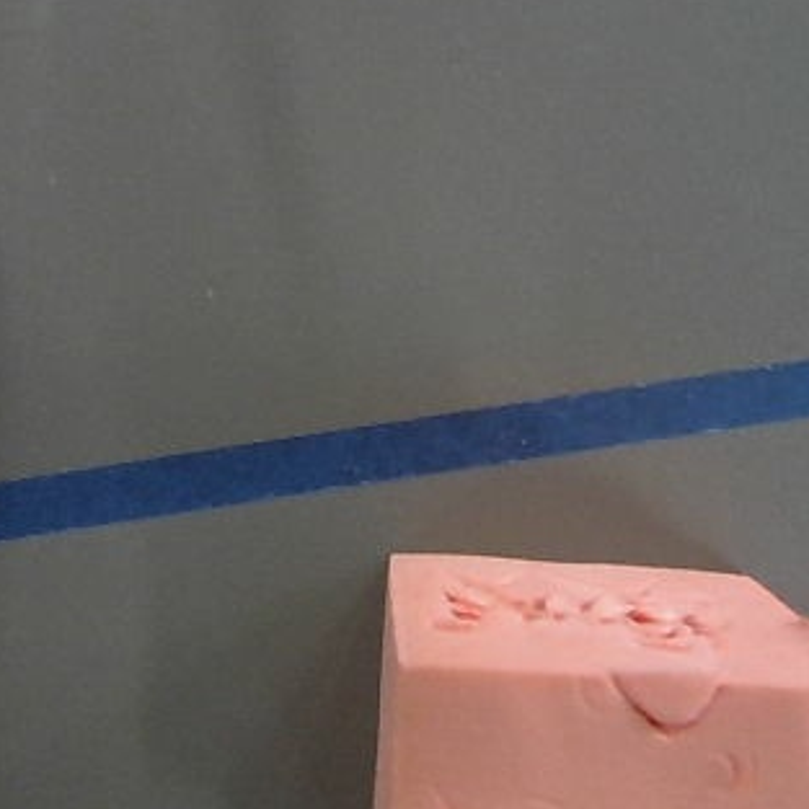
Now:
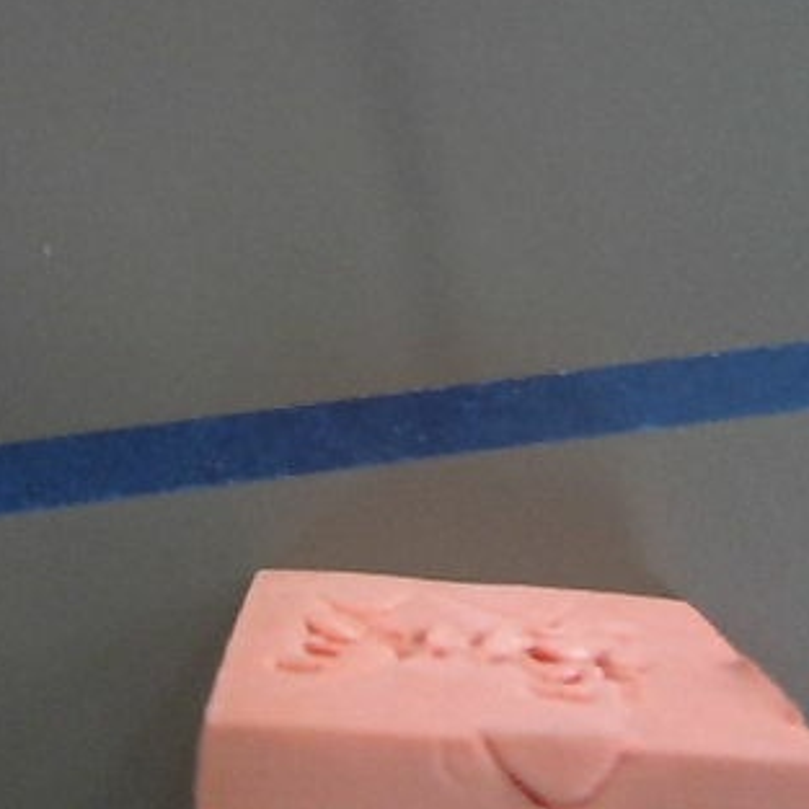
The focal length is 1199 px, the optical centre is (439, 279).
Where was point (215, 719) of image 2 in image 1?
[404, 663]
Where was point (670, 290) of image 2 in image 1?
[729, 314]
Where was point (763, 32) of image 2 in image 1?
[803, 94]
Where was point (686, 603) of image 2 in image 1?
[748, 577]
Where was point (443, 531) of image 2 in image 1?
[542, 520]
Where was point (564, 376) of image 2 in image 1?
[641, 388]
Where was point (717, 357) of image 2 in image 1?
[769, 370]
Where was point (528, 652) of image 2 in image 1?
[629, 615]
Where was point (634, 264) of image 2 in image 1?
[698, 293]
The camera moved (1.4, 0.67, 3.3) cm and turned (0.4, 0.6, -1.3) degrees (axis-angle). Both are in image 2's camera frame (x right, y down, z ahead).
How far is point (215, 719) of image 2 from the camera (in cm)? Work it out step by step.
Match in image 1: (404, 663)
Lens distortion: small
Without the rotation = (404, 663) rotated by (-0.4, -0.6, 1.3) degrees = (383, 671)
Disparity in x = 383 - 215 = 168 px
Pixels from centre = 383 - 439 = -56 px
Depth = (focal length * move right - pixels from centre * move ahead) / disparity = (1199 * 1.4 - (-56) * 3.3) / 168 = (1678.6 - (-184.8)) / 168 = 1863.4 / 168 = 11.1 cm
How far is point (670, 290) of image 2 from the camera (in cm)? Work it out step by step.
Match in image 1: (729, 314)
Lens distortion: small
Without the rotation = (729, 314) rotated by (-0.4, -0.6, 1.3) degrees = (715, 329)
Disparity in x = 715 - 670 = 45 px
Pixels from centre = 715 - 439 = 276 px
Depth = (focal length * move right - pixels from centre * move ahead) / disparity = (1199 * 1.4 - 276 * 3.3) / 45 = (1678.6 - 910.8) / 45 = 767.8 / 45 = 17.1 cm
